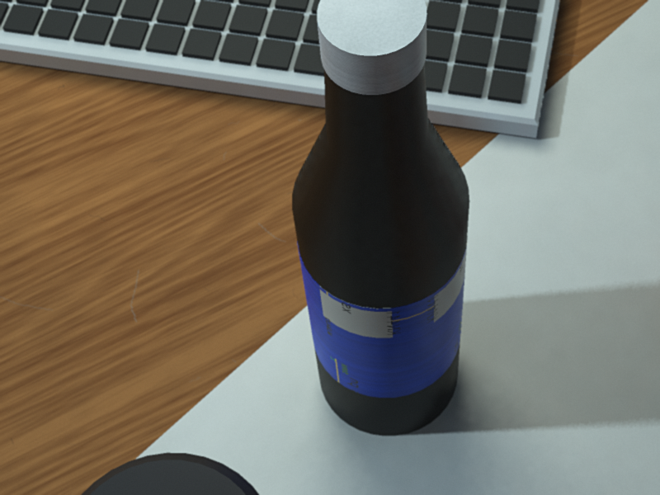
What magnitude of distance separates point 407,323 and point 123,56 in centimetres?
25.5

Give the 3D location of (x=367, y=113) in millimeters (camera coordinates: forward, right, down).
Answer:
(354, 11, -38)

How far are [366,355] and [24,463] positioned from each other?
0.17 meters

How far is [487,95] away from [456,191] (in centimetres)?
19.5

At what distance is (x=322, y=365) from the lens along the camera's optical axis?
1.624 feet

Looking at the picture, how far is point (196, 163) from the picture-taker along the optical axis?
599 mm

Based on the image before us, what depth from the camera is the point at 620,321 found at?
542mm

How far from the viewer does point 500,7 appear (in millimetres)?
619

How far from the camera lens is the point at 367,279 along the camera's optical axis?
40.6 cm

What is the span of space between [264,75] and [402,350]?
205 millimetres

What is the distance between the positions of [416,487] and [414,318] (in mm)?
106

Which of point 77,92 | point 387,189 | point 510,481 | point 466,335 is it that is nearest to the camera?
point 387,189

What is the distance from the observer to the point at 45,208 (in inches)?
23.28

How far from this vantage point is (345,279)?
411mm

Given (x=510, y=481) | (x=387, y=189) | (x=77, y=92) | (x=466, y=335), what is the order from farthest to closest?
(x=77, y=92) → (x=466, y=335) → (x=510, y=481) → (x=387, y=189)

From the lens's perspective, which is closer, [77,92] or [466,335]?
[466,335]

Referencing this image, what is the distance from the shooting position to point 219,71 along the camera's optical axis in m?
0.61

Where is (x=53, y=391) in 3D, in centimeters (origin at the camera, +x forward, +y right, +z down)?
(54.2, -12.1, 6.3)

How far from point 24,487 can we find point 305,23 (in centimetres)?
26.3

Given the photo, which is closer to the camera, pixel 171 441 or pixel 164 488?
pixel 164 488

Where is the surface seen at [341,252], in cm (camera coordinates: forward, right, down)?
(40.1, 0.4, 0.2)

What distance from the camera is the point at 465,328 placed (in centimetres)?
54.5
